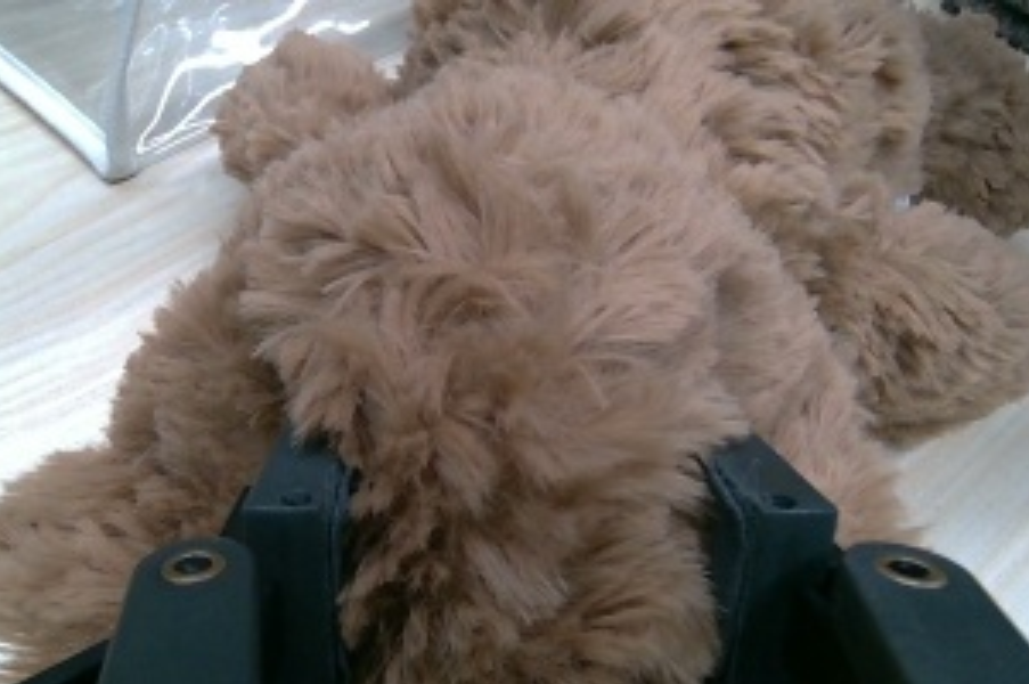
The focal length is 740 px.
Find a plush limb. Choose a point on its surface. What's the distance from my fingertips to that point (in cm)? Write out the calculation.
Where the fingertips would meet: pixel (509, 451), depth ≈ 11.2 cm
Plush limb: pixel (312, 83), depth ≈ 19.2 cm
Ahead = object depth − fingertip depth = 19.2 − 11.2 = 8.0 cm
Right of the fingertips ≈ -4.3 cm
Down from the fingertips ≈ -9.1 cm
Distance = √(ahead² + right² + down²) = √(8.0² + (-4.3)² + (-9.1)²) = 12.9 cm
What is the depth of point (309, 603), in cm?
7.7
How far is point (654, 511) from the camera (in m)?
0.082
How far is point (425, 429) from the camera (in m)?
0.082
